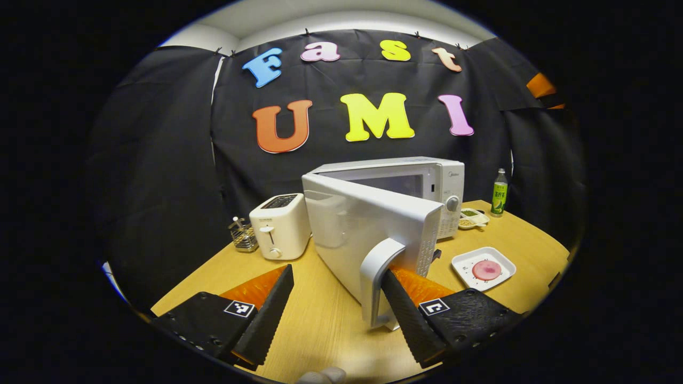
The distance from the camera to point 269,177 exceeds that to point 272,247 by 34.2 cm.
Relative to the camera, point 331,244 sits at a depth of 28.4 cm.
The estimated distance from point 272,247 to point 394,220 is 34.9 cm.
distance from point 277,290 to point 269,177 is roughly 70.8 cm
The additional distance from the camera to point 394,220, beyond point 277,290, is 3.8 cm.
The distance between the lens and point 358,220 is 18.3 cm.
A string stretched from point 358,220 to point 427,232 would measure 8.2 cm.
